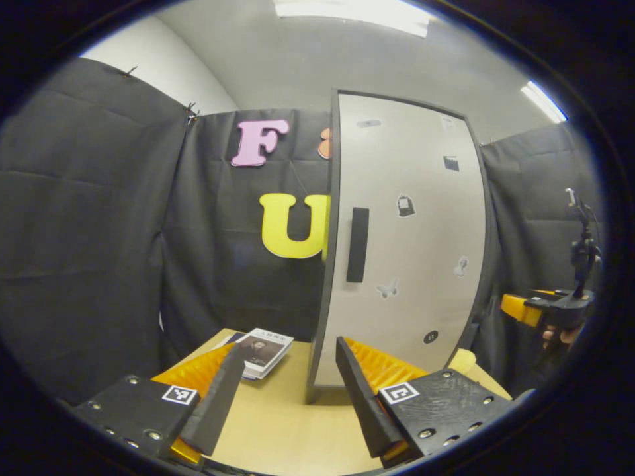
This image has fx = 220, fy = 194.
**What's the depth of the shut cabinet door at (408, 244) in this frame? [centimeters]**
40.2 centimeters

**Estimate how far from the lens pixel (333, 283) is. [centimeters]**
40.4 centimeters

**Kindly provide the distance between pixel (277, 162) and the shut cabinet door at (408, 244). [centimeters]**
85.9 centimeters

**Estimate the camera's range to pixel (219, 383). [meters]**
0.077 meters

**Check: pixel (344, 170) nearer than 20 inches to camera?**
yes

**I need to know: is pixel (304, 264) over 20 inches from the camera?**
yes

